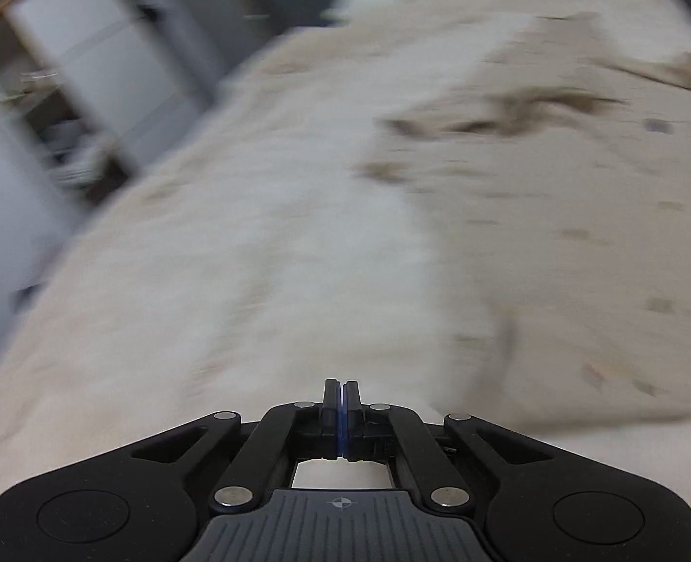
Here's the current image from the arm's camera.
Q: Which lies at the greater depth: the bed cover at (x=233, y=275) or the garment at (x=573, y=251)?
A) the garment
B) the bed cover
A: B) the bed cover
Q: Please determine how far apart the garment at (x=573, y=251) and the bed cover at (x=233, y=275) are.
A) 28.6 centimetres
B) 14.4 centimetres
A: A) 28.6 centimetres
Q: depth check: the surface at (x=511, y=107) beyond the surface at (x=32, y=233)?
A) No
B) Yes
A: A) No
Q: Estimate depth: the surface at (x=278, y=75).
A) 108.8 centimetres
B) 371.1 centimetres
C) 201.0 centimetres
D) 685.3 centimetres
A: A) 108.8 centimetres
